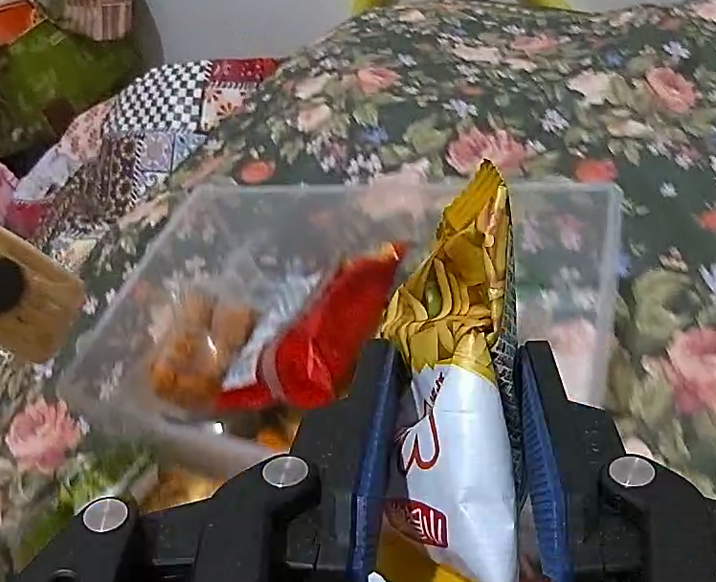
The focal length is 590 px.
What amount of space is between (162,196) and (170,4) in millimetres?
1299

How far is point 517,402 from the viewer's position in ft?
0.338

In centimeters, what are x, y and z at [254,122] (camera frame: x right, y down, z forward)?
(-10.4, -16.1, 55.6)

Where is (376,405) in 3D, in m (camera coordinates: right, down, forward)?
(0.003, 0.019, 0.097)

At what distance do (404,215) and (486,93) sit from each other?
214 millimetres

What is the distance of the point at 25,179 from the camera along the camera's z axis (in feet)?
3.356

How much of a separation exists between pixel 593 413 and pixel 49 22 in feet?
5.448

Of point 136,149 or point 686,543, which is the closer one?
point 686,543

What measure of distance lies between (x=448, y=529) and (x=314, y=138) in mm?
416

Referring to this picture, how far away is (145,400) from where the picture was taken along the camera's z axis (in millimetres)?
313

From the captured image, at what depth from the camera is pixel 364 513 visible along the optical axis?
0.258 feet

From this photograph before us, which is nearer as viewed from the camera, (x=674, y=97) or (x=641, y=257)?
(x=641, y=257)

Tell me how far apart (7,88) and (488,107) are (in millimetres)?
1417

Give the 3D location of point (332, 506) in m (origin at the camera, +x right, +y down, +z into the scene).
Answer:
(-0.004, 0.030, 0.079)

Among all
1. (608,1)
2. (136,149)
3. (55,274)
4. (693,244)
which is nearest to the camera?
(55,274)

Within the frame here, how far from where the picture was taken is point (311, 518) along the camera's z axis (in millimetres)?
78

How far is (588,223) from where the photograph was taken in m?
0.271

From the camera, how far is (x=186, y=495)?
26.2cm

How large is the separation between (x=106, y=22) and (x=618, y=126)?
1458 mm

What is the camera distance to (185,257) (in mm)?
349

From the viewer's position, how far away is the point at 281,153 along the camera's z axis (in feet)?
1.552

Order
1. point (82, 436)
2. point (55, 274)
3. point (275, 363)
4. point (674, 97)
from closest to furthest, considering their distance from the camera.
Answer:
point (55, 274) → point (275, 363) → point (82, 436) → point (674, 97)

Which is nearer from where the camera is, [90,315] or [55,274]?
[55,274]
